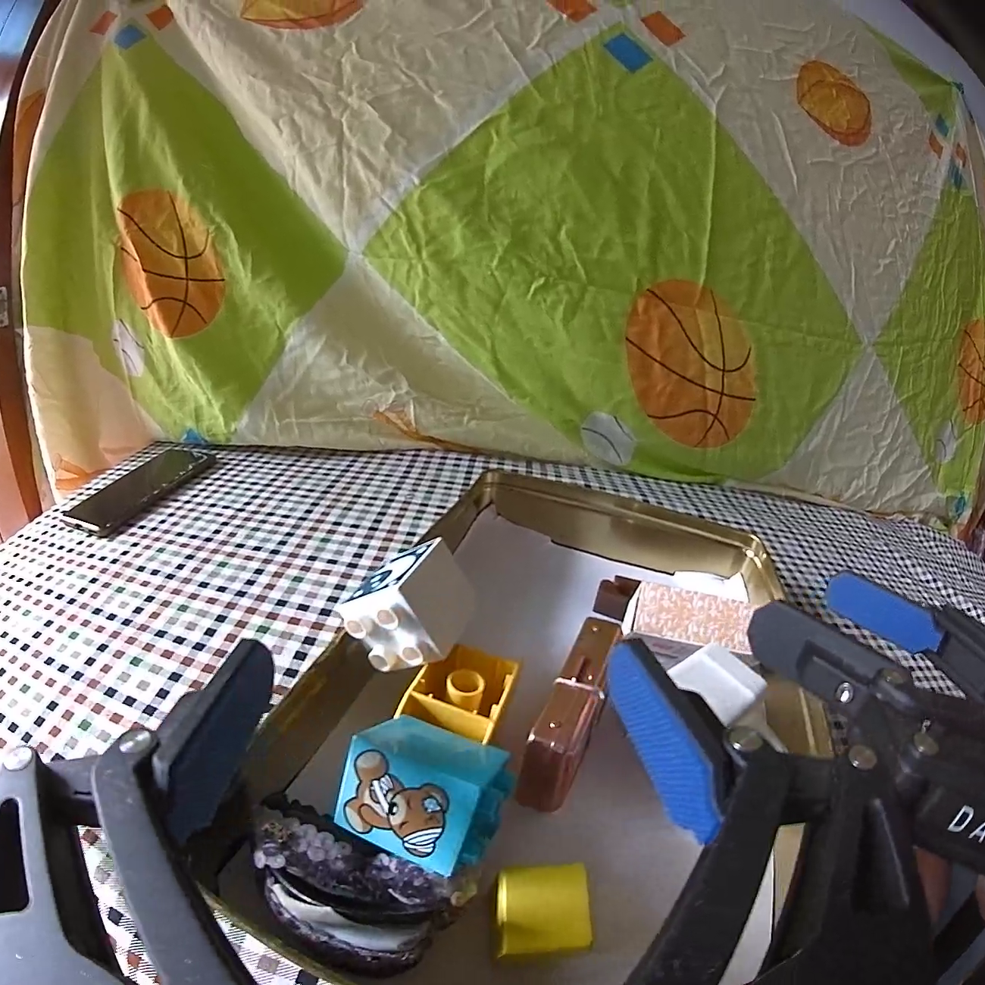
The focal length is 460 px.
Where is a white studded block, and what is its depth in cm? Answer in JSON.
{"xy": [411, 607], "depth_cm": 15.1}
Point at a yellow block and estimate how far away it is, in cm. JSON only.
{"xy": [461, 694], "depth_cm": 14.8}
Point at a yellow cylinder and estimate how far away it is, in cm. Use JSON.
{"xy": [544, 910], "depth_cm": 9.0}
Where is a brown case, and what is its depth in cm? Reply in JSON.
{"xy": [567, 728], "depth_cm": 13.5}
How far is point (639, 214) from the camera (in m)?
0.307
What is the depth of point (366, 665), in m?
0.191
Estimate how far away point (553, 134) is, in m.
0.279
